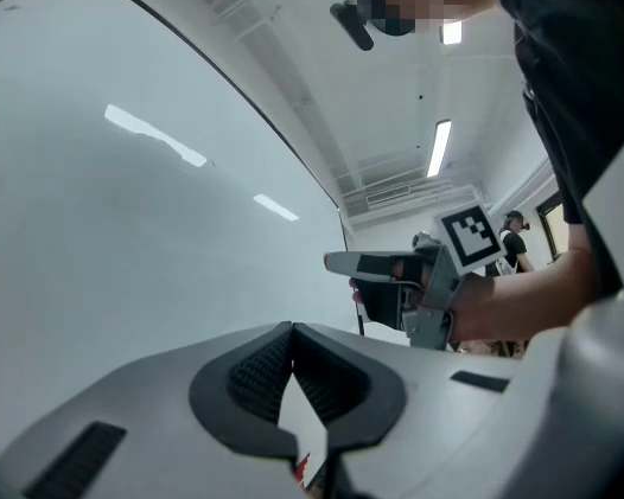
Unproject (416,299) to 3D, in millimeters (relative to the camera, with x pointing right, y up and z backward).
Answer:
(124, -59, -197)

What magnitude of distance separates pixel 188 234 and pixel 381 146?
327.9cm

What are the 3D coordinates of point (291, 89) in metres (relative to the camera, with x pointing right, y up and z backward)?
(-0.201, 1.908, -1.655)

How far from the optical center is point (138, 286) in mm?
116

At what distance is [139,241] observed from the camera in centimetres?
12.2

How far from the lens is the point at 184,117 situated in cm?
17.4

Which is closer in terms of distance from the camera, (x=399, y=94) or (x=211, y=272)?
(x=211, y=272)

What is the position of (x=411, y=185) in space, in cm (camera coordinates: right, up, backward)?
(205.6, 127.3, -334.5)

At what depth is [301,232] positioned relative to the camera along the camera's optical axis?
0.460 metres

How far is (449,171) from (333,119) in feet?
8.150

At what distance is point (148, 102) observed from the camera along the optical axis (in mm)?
122

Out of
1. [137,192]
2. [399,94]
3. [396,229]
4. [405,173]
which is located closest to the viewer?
[137,192]

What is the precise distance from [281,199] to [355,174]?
327.3 centimetres

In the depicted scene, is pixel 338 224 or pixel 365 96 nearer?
pixel 338 224

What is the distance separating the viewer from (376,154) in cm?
282.8

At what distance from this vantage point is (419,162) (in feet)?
10.051

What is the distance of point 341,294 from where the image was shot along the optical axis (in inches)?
26.49

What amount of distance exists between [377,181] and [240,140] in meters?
3.466

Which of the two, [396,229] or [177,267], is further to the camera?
[396,229]

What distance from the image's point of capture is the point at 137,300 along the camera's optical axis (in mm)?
113

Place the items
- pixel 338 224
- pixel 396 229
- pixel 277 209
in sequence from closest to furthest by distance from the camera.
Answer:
pixel 277 209 < pixel 338 224 < pixel 396 229

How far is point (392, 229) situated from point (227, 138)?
4113 mm

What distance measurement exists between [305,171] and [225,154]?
399 millimetres
